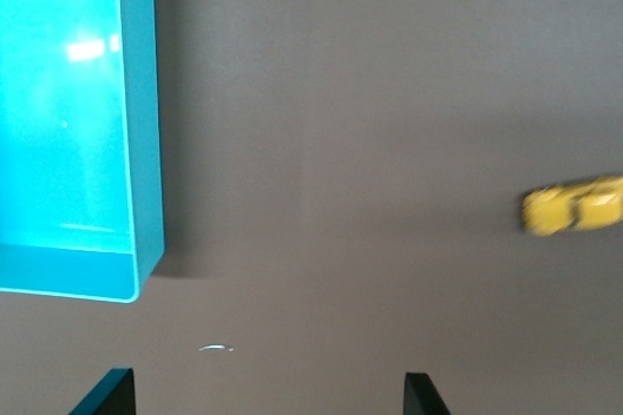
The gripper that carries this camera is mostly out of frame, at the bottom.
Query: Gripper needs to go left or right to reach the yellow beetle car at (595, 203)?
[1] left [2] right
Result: [2]
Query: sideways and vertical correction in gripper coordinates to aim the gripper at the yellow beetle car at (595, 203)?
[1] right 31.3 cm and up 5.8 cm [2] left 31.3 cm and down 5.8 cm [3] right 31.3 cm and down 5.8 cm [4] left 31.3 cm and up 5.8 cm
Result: [1]
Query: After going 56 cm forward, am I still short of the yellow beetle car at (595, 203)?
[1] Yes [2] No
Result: [2]
